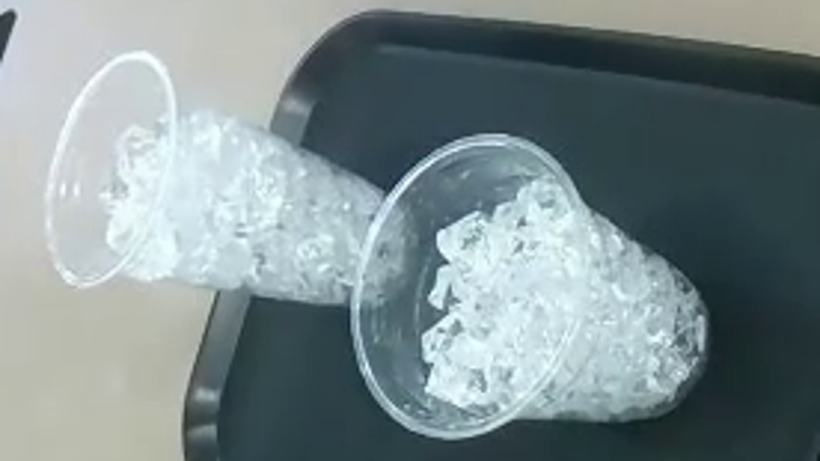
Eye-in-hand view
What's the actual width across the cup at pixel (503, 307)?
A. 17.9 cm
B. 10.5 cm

B. 10.5 cm

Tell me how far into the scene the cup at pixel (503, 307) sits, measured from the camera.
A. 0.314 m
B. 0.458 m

A. 0.314 m

